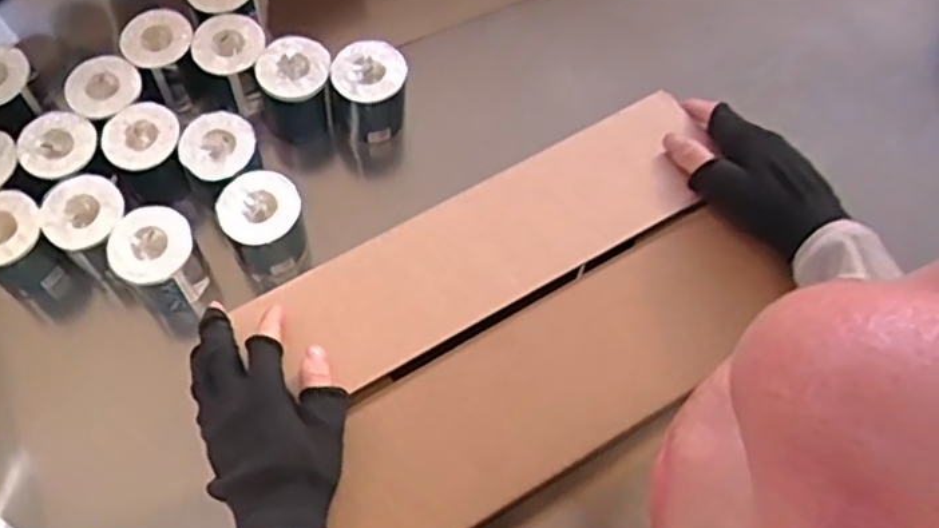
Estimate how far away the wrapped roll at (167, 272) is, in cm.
101.0
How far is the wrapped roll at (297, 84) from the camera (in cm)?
110.7
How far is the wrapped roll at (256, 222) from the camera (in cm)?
100.6
